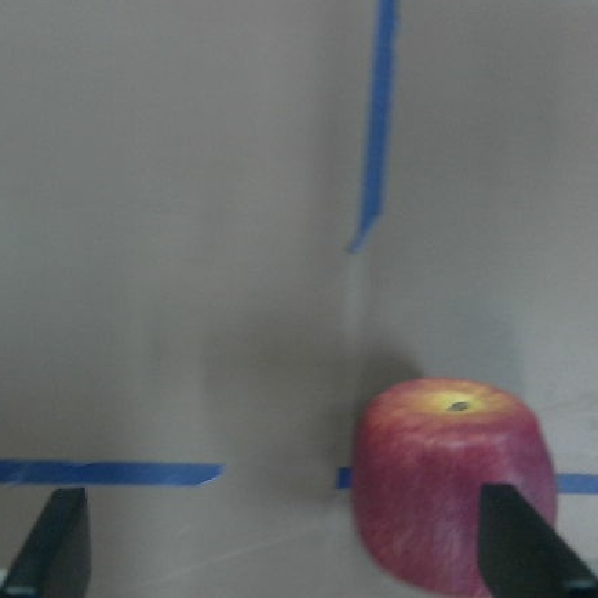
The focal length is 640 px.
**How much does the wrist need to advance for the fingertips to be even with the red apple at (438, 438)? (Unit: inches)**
2.4 inches.

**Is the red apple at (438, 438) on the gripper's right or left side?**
Right.

